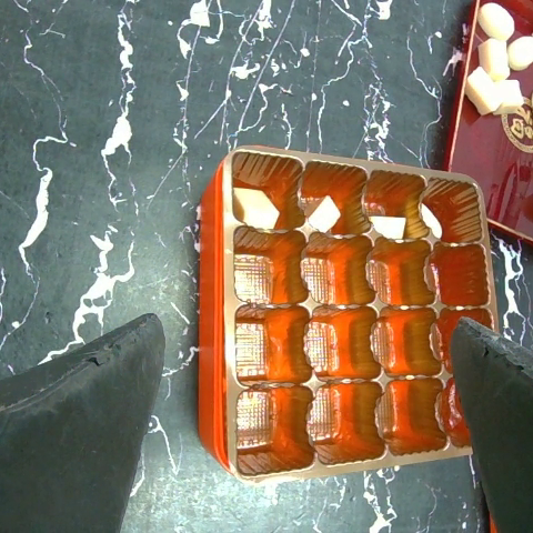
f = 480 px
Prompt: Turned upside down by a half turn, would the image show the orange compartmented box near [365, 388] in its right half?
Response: no

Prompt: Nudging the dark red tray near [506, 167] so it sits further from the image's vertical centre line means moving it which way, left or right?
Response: right

